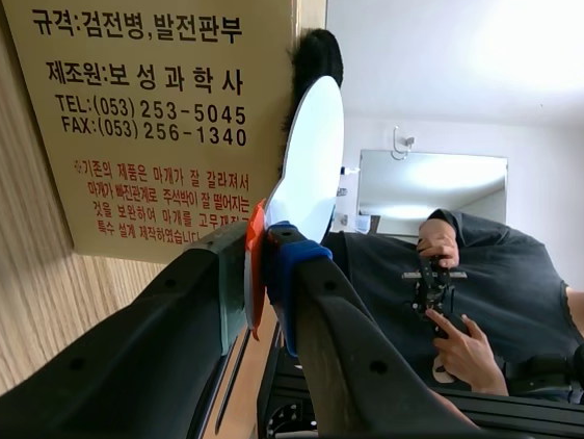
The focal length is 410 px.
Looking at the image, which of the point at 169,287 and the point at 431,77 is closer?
the point at 169,287

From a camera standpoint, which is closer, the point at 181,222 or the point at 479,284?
the point at 181,222

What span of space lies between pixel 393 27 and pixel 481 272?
1228 mm

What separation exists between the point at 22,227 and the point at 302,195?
11.2 cm

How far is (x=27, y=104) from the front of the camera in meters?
0.159

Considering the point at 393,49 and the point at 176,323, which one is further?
the point at 393,49

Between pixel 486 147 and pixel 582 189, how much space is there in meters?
0.614

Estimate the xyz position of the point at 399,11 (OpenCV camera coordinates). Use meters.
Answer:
(0.443, -0.855, 1.670)

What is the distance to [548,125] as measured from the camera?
8.053 ft

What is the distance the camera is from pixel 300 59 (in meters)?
0.137

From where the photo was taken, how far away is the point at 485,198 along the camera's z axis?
8.968 feet

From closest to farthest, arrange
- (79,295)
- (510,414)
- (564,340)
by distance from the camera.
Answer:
(79,295)
(510,414)
(564,340)

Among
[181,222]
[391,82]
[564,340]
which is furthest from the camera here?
[391,82]

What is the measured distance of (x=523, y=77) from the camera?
1991 millimetres

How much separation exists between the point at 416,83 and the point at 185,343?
7.734 feet

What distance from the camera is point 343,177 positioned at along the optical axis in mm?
2732

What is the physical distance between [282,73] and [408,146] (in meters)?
2.660

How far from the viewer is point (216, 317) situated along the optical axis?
0.305 feet

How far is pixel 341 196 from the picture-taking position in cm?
272.9

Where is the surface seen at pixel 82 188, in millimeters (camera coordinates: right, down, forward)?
(-87, -13, 171)

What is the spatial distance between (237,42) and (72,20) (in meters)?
0.057

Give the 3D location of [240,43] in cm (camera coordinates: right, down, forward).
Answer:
(-1.6, -5.6, 13.1)

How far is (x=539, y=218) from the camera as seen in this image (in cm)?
243.6
